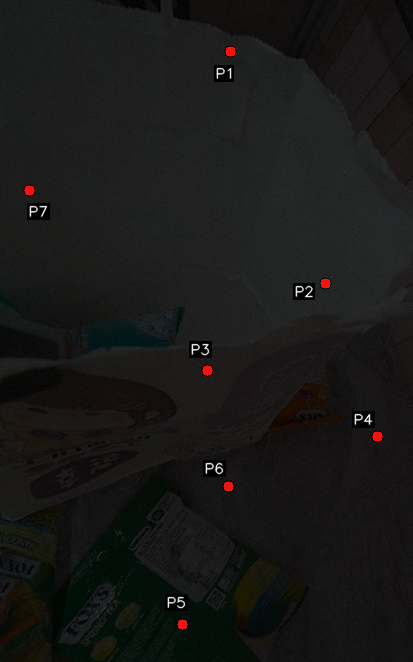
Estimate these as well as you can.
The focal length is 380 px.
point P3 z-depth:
11cm
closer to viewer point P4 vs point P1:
point P1
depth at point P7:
26cm
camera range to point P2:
23cm
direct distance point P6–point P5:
12cm
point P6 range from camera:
37cm
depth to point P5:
28cm
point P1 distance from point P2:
13cm
